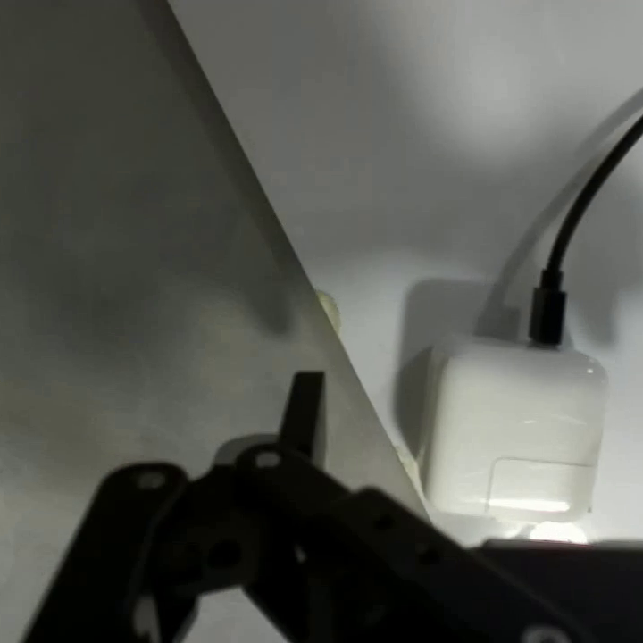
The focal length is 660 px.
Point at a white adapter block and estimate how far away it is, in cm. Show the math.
Pixel: (515, 394)
Edge pixels: (423, 420), (599, 444)
Span in pixels = √((599 - 423)² + (444 - 420)²) = 178 px
Physical span ≈ 4.4 cm
Distance from the camera = focal length × physical span / span in pixels = 660 × 4.4 / 178 = 16.3 cm
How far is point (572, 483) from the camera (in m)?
0.164
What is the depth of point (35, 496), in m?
0.205
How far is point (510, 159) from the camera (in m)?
0.182
